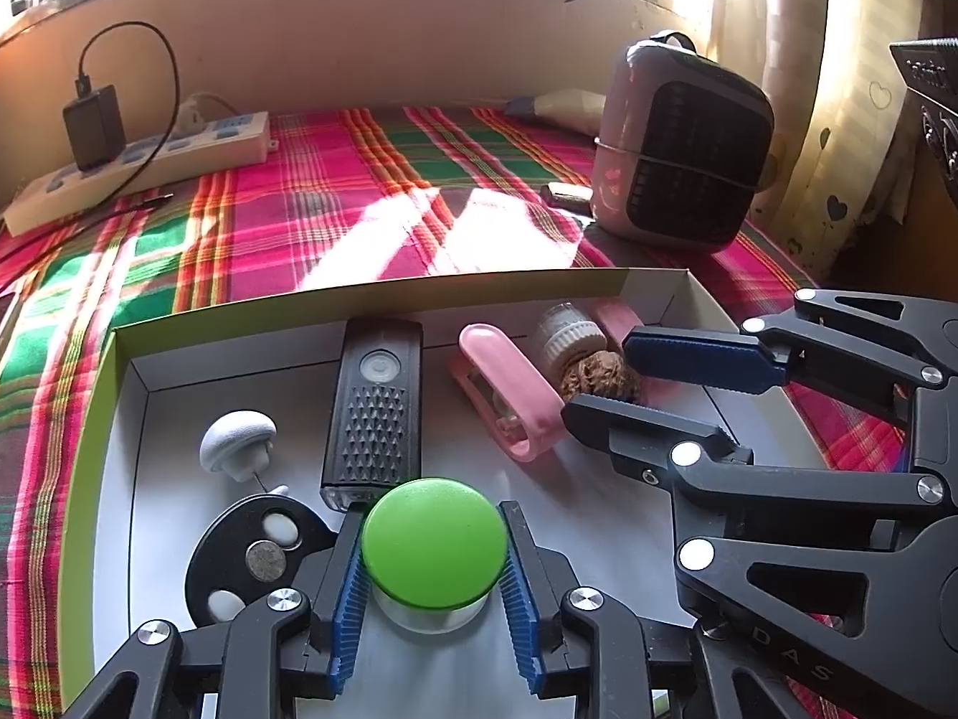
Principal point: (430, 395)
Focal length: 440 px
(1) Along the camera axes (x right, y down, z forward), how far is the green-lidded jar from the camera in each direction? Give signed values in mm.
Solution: (0, 32, 96)
